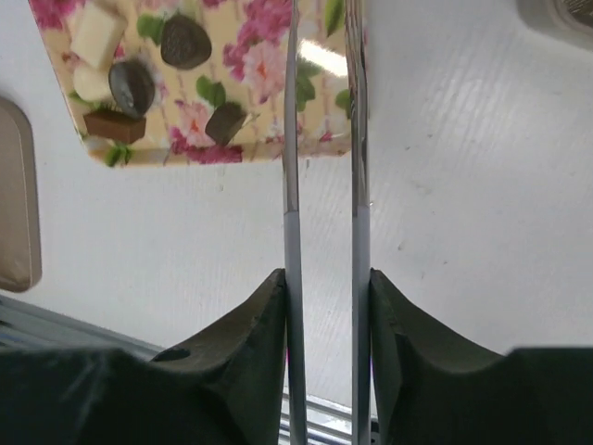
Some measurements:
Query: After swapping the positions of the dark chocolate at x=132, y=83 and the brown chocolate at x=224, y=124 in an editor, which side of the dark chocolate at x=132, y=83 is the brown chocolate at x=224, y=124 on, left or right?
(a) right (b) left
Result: (b) left
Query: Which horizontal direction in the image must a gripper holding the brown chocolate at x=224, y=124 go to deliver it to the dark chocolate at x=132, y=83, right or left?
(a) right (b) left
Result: (b) left
